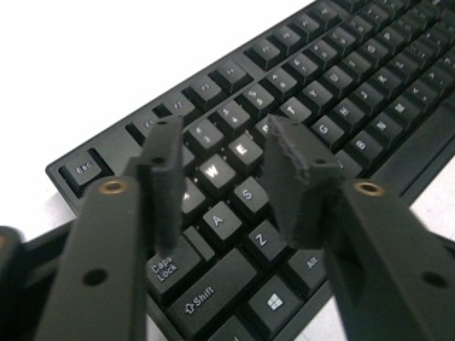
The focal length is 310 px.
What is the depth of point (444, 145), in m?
0.165
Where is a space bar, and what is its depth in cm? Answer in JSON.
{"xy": [420, 149], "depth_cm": 16.2}
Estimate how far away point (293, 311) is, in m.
0.124
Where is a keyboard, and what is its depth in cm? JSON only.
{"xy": [380, 71], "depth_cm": 18.1}
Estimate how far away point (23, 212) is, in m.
0.151
